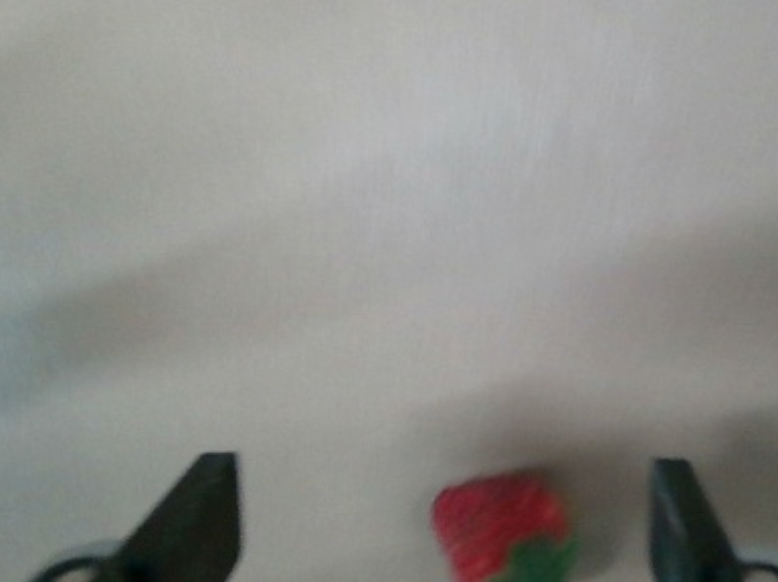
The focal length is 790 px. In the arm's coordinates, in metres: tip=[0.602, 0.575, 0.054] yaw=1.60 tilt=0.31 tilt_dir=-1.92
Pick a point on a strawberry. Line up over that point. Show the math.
Strawberry: pixel (502, 526)
Where the gripper would land: (517, 415)
Gap right in the image ≈ 0.000 m
Gap up in the image ≈ -0.023 m
Image right, in the arm's axes = (cos(yaw), sin(yaw)) = (cos(1.60), sin(1.60)) = (-0.029, 1.000)
Image up, in the arm's axes = (-sin(yaw), cos(yaw)) = (-1.000, -0.029)
Move = gap right × image right + gap up × image up = 0.000 × (-0.029, 1.000) + (-0.023) × (-1.000, -0.029) = (0.023, 0.001) m
New position = tip + move = (0.602, 0.575) + (0.023, 0.001) = (0.625, 0.576) m
Distance to move = √(0.023² + 0.001²) = 0.023 m
Lined up to begin with (within 0.02 m)? 0.023 ≥ 0.02, so no
